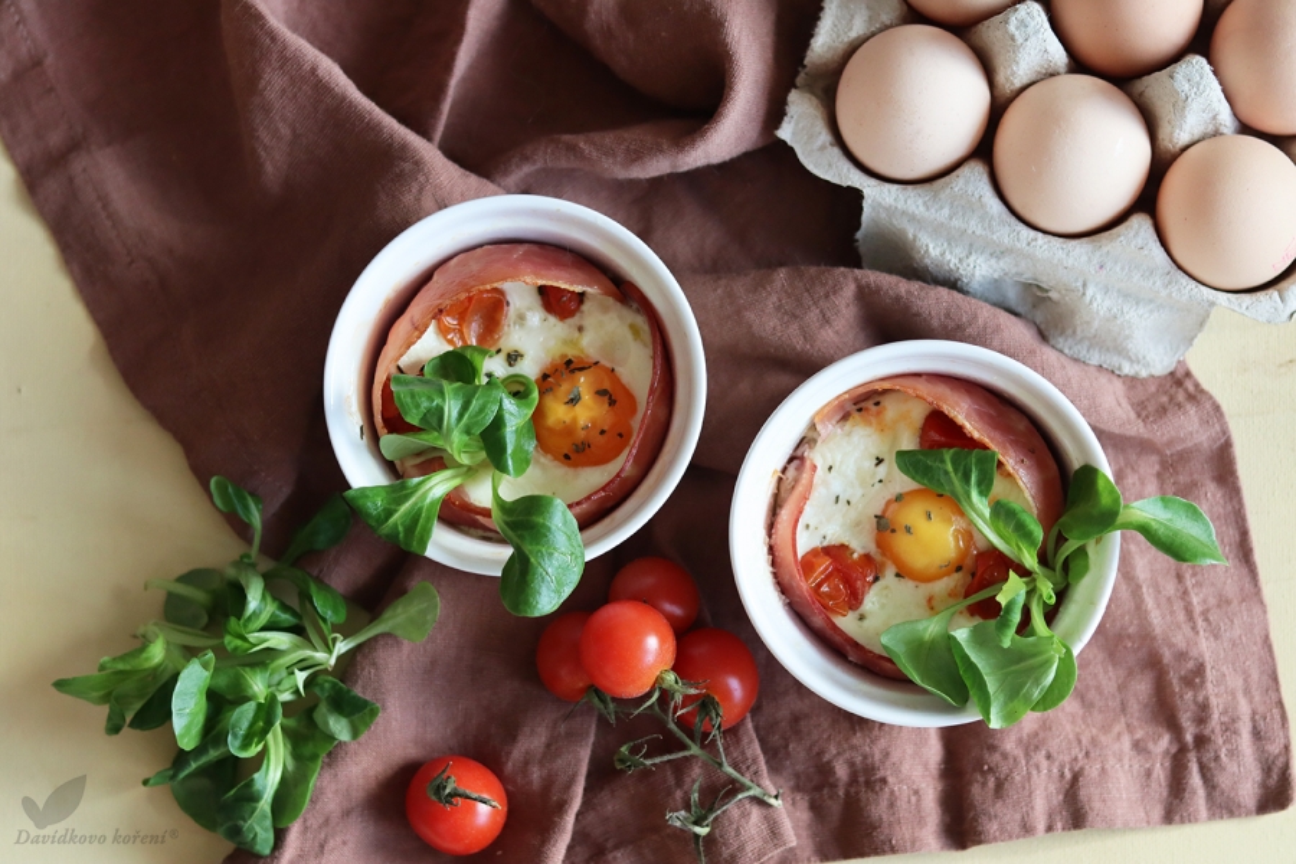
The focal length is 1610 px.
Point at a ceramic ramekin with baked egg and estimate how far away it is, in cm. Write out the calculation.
Position in the image: (480, 232)
Edges: (333, 333), (704, 370)
Apparent size = sqrt((704 - 333)^2 + (370 - 333)^2) = 373 px
Physical size ≈ 10.2 cm
Depth = focal length * physical size / apparent size = 1610 * 10.2 / 373 = 44.0 cm
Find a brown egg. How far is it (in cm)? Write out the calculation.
Position in the image: (1072, 154)
Edges: (1034, 226), (1109, 84)
Apparent size = sqrt((1109 - 1034)^2 + (226 - 84)^2) = 161 px
Physical size ≈ 4.3 cm
Depth = focal length * physical size / apparent size = 1610 * 4.3 / 161 = 43.0 cm
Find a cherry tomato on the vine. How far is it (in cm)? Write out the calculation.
Position in the image: (461, 815)
Edges: (409, 786), (503, 827)
Apparent size = sqrt((503 - 409)^2 + (827 - 786)^2) = 103 px
Physical size ≈ 2.9 cm
Depth = focal length * physical size / apparent size = 1610 * 2.9 / 103 = 45.3 cm
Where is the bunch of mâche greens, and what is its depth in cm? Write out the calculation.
Position in the image: (1063, 565)
Edges: (922, 686), (1118, 493)
Apparent size = sqrt((1118 - 922)^2 + (686 - 493)^2) = 275 px
Physical size ≈ 7.1 cm
Depth = focal length * physical size / apparent size = 1610 * 7.1 / 275 = 41.6 cm
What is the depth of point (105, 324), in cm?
48.1
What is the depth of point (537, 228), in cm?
44.7
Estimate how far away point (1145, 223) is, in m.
0.440
